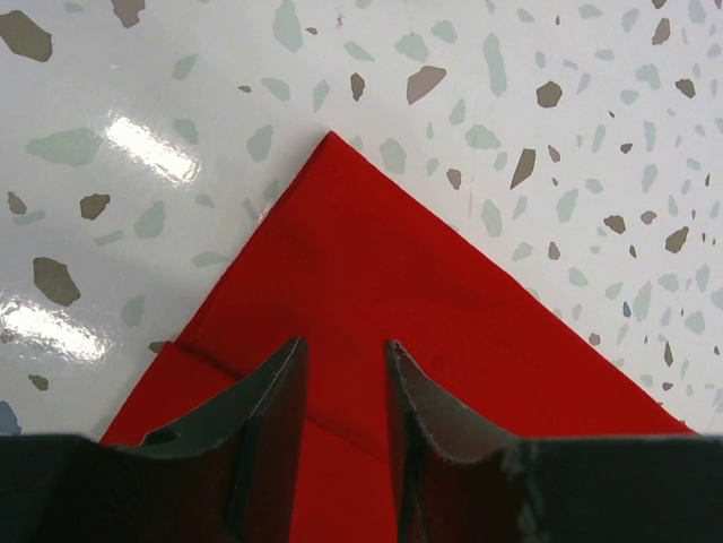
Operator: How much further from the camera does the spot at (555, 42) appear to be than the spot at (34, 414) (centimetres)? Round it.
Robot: roughly 8 cm
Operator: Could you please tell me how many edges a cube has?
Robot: Twelve edges
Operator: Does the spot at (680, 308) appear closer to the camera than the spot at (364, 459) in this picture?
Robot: no
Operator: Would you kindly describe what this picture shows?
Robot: A folded piece of red cloth lies on a shiny white speckled surface, with two black gripper fingers reaching in from the bottom edge.
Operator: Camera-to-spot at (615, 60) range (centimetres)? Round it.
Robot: roughly 26 cm
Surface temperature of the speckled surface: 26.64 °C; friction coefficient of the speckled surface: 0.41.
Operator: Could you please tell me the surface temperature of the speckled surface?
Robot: The surface temperature of the speckled surface is 26.64 °C.
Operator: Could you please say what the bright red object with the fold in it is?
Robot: It is a folded piece of cloth.
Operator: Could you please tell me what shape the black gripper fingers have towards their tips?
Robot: They taper, becoming narrower towards their tips.
